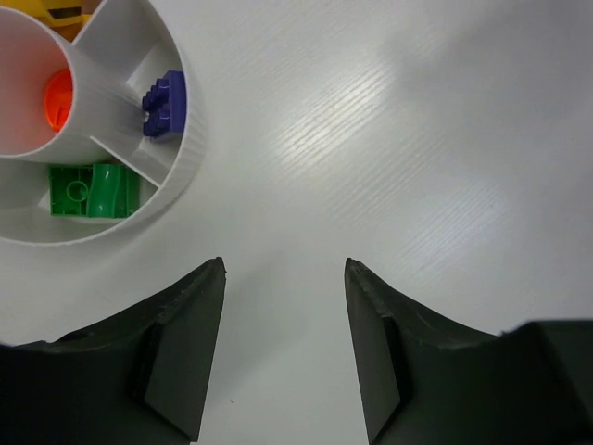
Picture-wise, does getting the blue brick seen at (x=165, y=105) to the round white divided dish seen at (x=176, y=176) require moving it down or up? down
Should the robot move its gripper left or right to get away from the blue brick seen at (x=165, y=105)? right
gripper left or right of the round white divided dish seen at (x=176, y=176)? right
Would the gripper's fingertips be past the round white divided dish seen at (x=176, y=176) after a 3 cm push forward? nope
